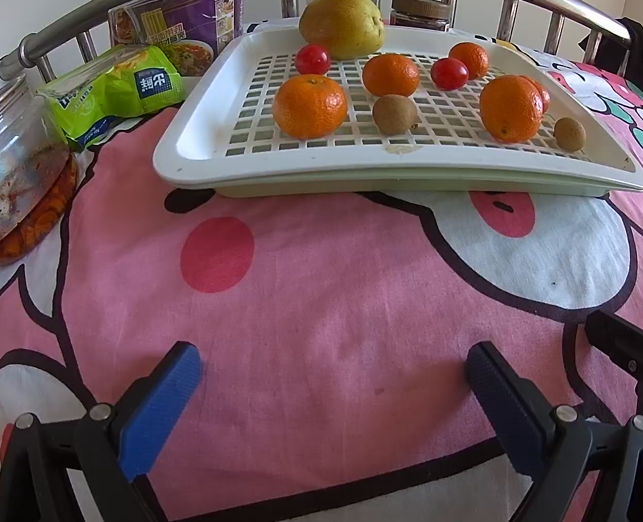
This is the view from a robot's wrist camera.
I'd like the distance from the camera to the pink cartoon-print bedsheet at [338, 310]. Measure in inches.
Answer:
4.9 in
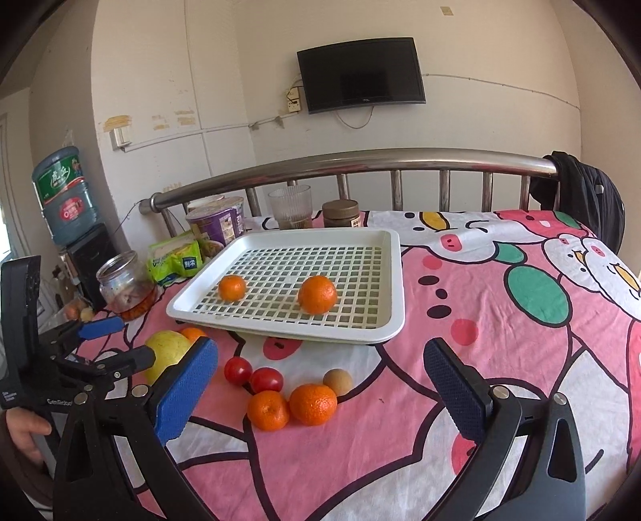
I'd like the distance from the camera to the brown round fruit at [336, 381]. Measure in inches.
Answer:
7.8 in
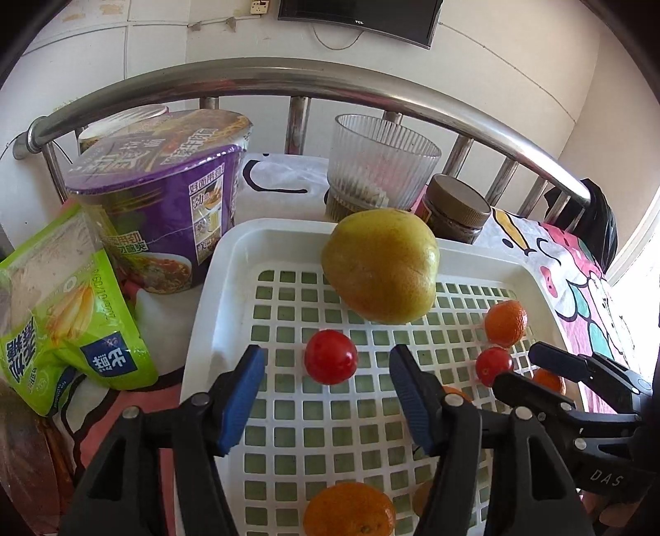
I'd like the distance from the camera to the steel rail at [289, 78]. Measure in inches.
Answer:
10.0 in
